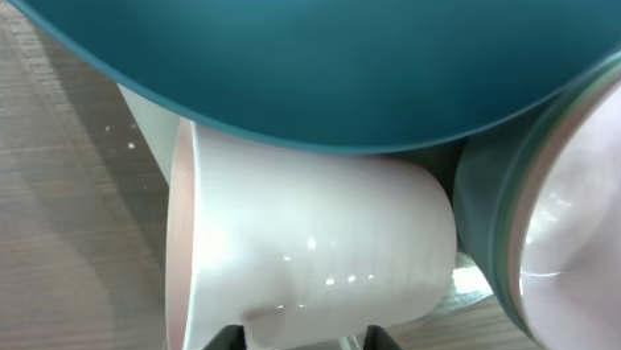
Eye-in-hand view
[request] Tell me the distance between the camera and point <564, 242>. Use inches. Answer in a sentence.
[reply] Point <564, 242> sits about 6.8 inches away.
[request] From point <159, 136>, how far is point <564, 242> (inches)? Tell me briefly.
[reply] Just about 6.6 inches.
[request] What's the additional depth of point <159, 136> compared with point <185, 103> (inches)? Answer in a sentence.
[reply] Point <159, 136> sits 2.4 inches further back.
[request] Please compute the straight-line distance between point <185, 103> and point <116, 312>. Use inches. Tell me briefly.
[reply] Roughly 4.7 inches.
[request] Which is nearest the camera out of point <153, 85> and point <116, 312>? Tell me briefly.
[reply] Point <153, 85>, I think.
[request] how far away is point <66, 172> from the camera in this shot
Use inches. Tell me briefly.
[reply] Around 6.3 inches.
